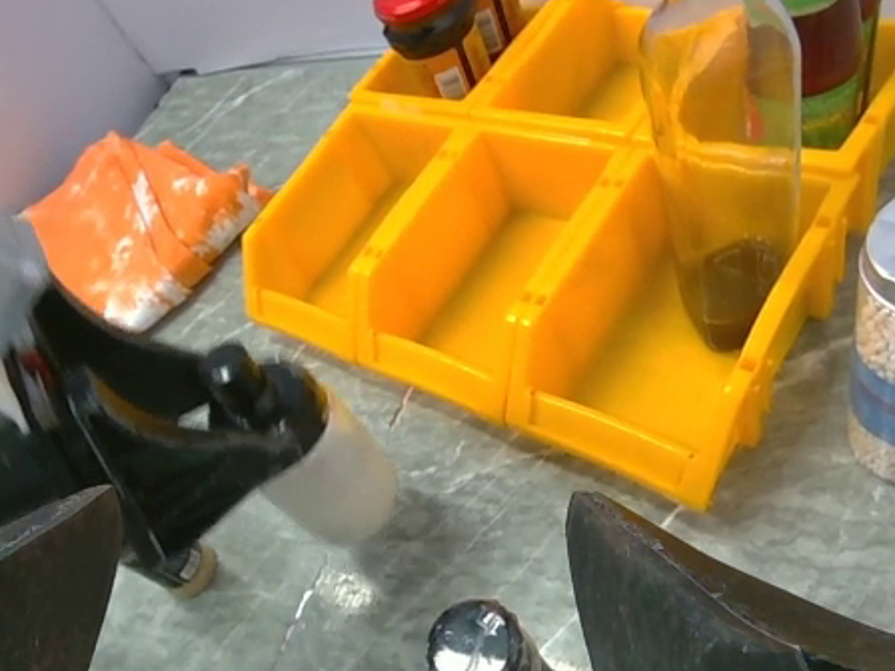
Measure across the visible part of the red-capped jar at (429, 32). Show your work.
True size: about 6.0 cm
Edge pixels: (391, 45), (474, 17)
Size in the image = sqrt((474 - 391)^2 + (45 - 17)^2) = 88 px
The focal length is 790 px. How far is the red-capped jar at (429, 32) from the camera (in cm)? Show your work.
Depth = focal length * true size / size in the image = 790 * 6.0 / 88 = 53.9 cm
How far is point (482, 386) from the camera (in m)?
0.460
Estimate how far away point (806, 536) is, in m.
0.386
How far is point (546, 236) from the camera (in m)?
0.554
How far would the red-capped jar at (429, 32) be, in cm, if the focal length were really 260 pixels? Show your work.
Depth = focal length * true size / size in the image = 260 * 6.0 / 88 = 17.7 cm
